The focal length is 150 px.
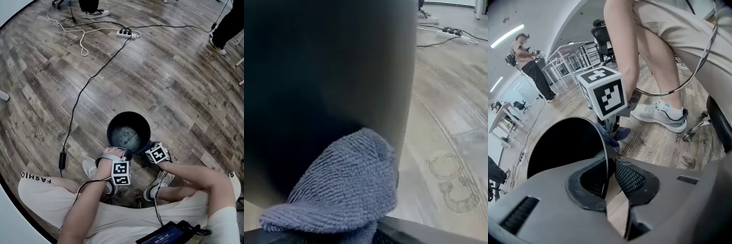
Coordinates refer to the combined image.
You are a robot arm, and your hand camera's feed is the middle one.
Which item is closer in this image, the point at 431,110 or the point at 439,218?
the point at 439,218

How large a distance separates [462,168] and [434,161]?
0.05 metres

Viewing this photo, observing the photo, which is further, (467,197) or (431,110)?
(431,110)

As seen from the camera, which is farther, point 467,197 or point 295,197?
point 467,197

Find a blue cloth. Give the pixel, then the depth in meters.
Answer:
[339,191], 0.070 meters

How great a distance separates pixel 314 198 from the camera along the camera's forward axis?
6.9 centimetres

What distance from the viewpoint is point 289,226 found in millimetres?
62

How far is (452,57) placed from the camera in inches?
23.91

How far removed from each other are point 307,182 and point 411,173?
0.700 ft

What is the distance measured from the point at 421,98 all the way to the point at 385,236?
1.241 feet

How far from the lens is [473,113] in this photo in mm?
346

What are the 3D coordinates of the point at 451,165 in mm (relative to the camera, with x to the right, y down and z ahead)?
(156, 75, 250)

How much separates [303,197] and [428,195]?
0.21 m

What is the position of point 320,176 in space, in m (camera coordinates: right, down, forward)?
(-0.024, 0.029, 0.073)

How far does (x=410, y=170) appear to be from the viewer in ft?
0.82

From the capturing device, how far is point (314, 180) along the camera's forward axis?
7.3 centimetres

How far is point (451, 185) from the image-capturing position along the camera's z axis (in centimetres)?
22.3

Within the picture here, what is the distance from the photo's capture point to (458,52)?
0.65m
